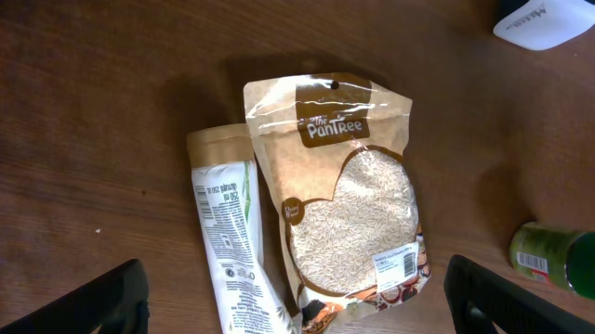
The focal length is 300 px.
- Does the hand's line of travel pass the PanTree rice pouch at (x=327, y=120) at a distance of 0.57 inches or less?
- no
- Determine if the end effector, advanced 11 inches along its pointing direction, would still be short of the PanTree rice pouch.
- no
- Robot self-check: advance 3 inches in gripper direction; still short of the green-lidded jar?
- yes
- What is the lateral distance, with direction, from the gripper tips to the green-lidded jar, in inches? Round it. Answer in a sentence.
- The left/right displacement of the green-lidded jar relative to the tool tip is 11 inches to the right.
